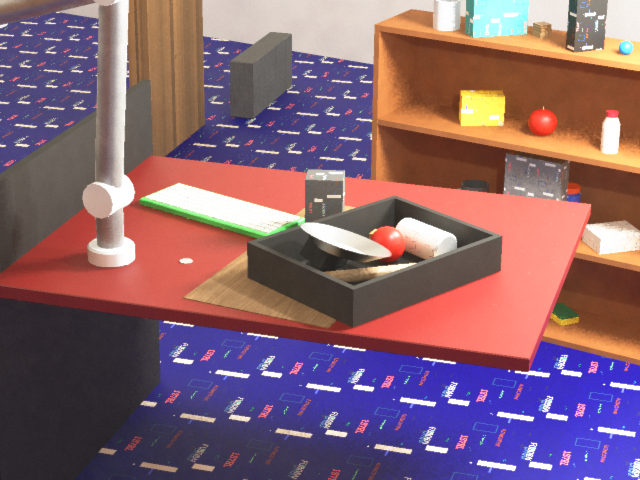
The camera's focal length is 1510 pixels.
- What's the distance to the box at [324, 193] from the camera position (meters)? Just the number.
= 3.10
- When you look at this photo, can you tell me which of the two, the can at [425, 239] or pixel [275, 159], is positioned farther away from the camera that took it?
= pixel [275, 159]
- What depth would a depth sensor at the camera report for the keyboard at [221, 211] (meters)? Just the number.
= 3.24
- I'd like to know the distance between the plate at [344, 243] and the can at [425, 239]. Measure in meters. Just the number.
= 0.17
- Looking at this photo, is pixel [185, 192] farther from the camera than pixel [347, 299]? Write 1 for yes and 0 for no.
= 1
- Find the distance between pixel [120, 437] and the camera. Measure in meters. Just the number.
= 3.60
